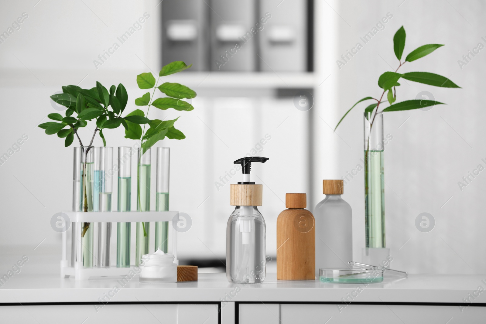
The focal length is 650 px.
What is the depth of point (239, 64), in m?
0.946
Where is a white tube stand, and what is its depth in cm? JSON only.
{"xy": [112, 219], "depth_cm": 79.2}
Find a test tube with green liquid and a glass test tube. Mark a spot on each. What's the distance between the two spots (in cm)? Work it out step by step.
Test tube with green liquid: pixel (162, 196), depth: about 82.7 cm
Glass test tube: pixel (124, 205), depth: about 81.1 cm
Offset in the image plane: about 4.6 cm
Depth offset = 82.7 - 81.1 = 1.6 cm
Total distance = sqrt(offset in the image plane^2 + depth offset^2) = sqrt(4.6^2 + 1.6^2) = 4.9 cm
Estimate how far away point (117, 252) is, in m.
0.804
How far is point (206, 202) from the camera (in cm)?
92.9
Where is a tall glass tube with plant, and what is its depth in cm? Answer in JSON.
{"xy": [377, 129], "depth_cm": 85.9}
